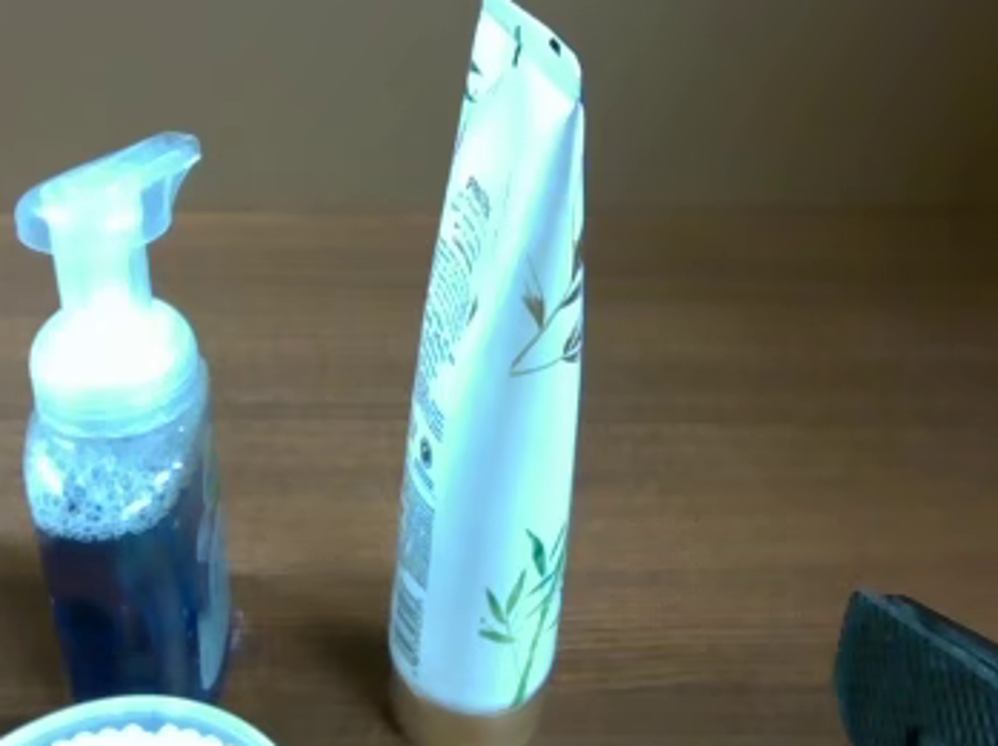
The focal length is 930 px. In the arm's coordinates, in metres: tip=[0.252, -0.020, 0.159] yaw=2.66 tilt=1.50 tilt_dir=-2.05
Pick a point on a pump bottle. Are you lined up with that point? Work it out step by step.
Pump bottle: at (121, 470)
Going straight down, the gripper lands: below the picture
Offset right in the picture ≈ -0.071 m
Offset up in the picture ≈ 0.113 m
Picture right, in the arm's axes = (cos(yaw), sin(yaw)) = (cos(2.66), sin(2.66)) = (-0.886, 0.463)
Picture up, in the arm's axes = (-sin(yaw), cos(yaw)) = (-0.463, -0.886)
Move = offset right × picture right + offset up × picture up = -0.071 × (-0.886, 0.463) + 0.113 × (-0.463, -0.886) = (0.011, -0.133) m
New position = tip + move = (0.252, -0.020) + (0.011, -0.133) = (0.263, -0.153) m
Length of the move = √(0.011² + (-0.133)²) = 0.133 m
Lined up (within 0.02 m)? 0.133 ≥ 0.02, so no
